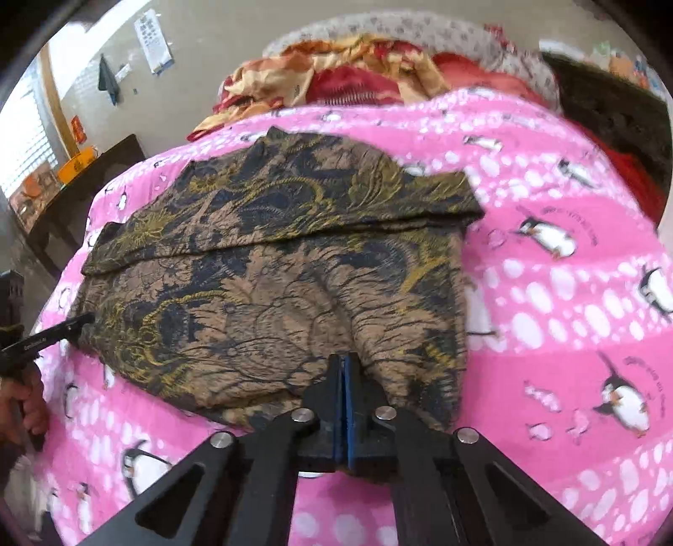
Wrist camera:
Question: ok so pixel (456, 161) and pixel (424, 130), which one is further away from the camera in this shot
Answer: pixel (424, 130)

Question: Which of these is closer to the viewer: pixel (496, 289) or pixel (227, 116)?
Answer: pixel (496, 289)

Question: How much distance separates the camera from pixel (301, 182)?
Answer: 0.202 metres

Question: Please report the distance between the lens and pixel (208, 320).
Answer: 0.159 metres

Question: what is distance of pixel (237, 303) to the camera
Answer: 0.161 metres

